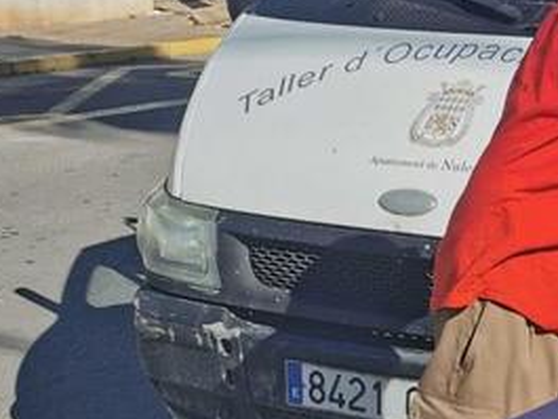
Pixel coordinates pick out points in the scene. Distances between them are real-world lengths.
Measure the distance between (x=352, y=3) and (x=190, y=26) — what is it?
13.4 m

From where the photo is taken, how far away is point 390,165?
374 centimetres

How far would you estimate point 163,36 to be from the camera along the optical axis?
16647mm

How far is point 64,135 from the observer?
10.8m

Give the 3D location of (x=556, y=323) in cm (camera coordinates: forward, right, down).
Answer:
(299, 54, 22)

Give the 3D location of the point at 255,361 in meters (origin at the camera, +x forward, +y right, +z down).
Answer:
(3.90, -0.06, 0.38)

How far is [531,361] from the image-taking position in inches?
118

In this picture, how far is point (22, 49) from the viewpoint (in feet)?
51.3

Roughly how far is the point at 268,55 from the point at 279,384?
88 cm

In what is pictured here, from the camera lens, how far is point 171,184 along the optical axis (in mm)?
4137

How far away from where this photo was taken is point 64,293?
691cm

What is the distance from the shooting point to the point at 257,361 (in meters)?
3.90

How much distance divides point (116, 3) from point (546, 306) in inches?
614

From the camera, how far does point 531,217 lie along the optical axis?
9.63 feet

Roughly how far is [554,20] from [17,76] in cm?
1185

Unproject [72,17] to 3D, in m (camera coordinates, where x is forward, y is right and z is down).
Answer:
(17.76, -2.30, -2.15)
